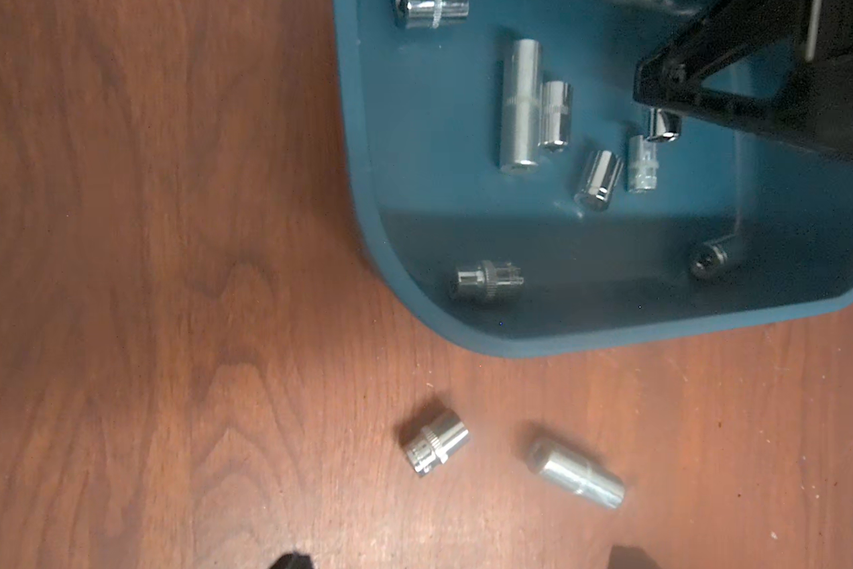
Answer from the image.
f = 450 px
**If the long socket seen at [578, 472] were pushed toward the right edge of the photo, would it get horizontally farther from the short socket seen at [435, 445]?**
yes

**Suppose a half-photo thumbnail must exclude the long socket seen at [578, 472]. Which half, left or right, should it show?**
left

